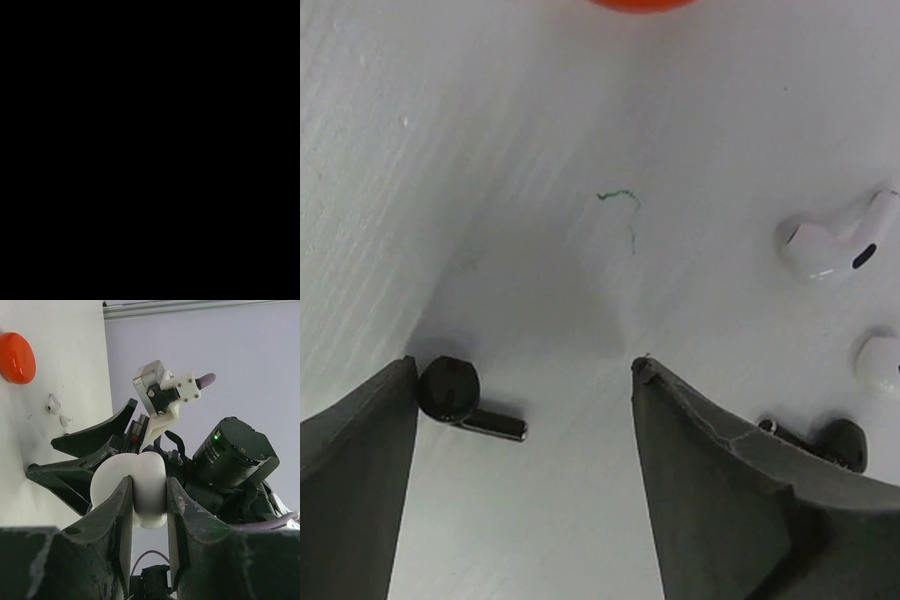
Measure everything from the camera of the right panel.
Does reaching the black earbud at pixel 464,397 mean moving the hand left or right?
Left.
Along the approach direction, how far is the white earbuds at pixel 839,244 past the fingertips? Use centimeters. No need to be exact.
Around 2 cm.
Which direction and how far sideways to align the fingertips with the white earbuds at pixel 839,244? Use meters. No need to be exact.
Right by 0.08 m.
